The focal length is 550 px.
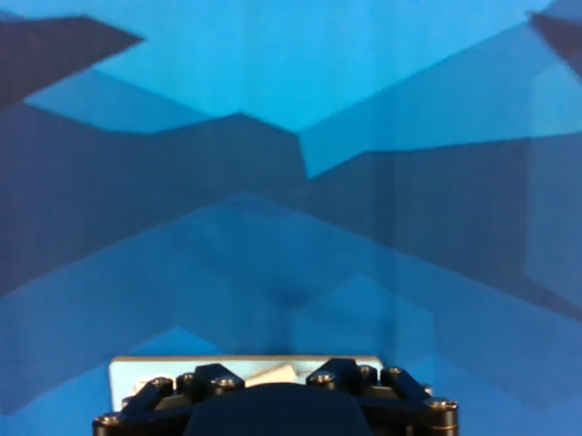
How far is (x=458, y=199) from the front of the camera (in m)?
0.28

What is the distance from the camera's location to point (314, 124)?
0.27m

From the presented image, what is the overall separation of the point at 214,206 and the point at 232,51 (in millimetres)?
77

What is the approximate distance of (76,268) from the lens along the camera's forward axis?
288 millimetres

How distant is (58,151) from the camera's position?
0.27 metres

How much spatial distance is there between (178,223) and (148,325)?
0.06 metres

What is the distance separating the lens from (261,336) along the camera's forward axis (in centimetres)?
29.7

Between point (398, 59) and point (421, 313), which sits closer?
point (398, 59)

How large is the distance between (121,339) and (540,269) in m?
0.23

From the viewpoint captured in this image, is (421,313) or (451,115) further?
(421,313)

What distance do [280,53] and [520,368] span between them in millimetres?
210

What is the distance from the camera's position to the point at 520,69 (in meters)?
0.27

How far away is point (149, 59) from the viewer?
10.37 inches

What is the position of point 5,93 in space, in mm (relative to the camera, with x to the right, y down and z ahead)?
(-139, -61, 267)

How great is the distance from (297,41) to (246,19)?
0.085 feet

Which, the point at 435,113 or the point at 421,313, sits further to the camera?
the point at 421,313

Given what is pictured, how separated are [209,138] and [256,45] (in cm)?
5.0

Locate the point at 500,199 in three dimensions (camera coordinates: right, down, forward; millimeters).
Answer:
(106, -9, 280)

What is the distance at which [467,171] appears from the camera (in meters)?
0.28

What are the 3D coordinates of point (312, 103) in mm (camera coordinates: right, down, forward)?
(10, -56, 268)

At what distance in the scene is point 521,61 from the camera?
10.41 inches
